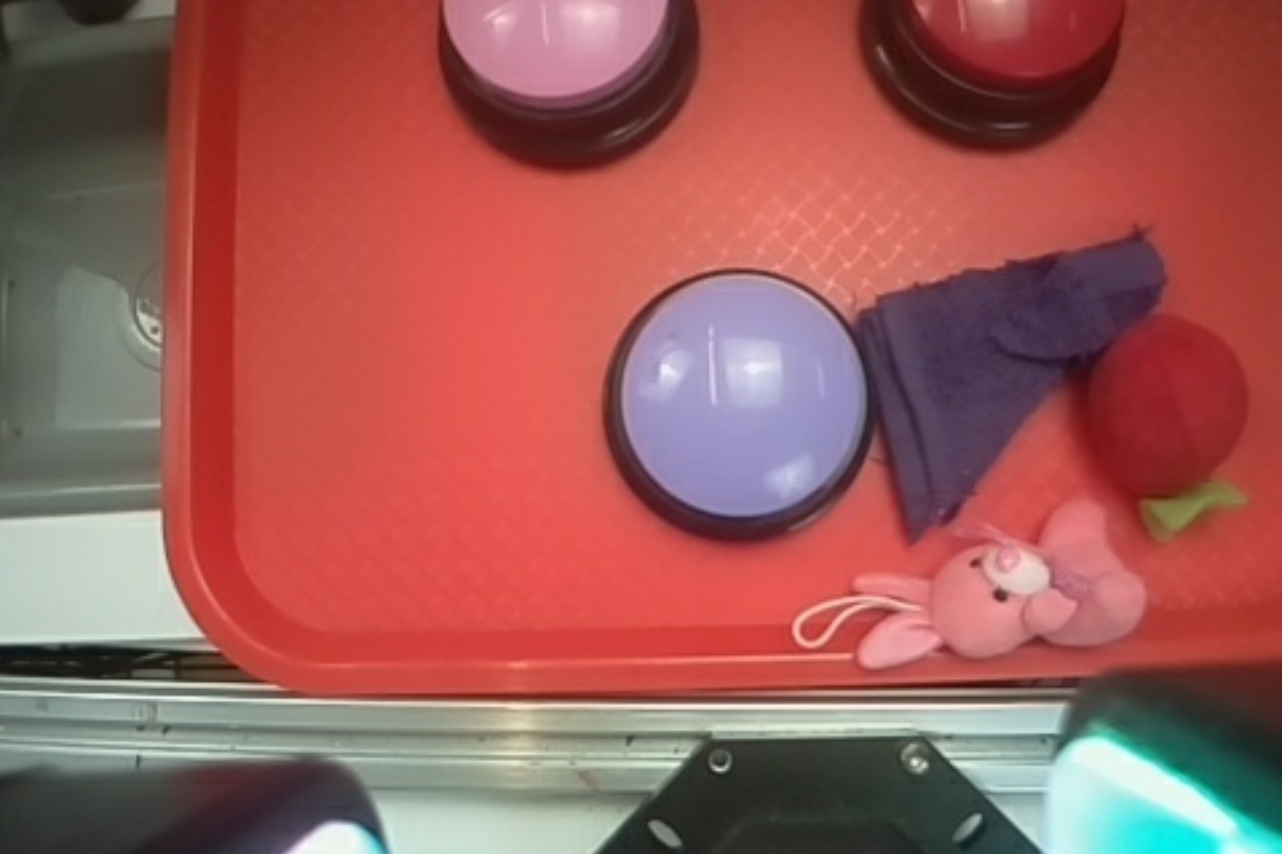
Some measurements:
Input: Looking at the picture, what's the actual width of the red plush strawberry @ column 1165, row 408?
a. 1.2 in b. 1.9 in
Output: b
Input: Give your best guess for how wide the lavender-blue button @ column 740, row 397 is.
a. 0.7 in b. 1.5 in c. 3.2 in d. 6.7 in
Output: c
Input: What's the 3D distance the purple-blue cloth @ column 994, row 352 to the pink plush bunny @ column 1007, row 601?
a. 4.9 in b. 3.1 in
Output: b
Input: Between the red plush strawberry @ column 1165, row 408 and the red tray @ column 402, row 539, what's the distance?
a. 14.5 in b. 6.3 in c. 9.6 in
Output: c
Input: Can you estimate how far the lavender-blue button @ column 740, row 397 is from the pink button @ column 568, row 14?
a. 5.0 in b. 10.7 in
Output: a
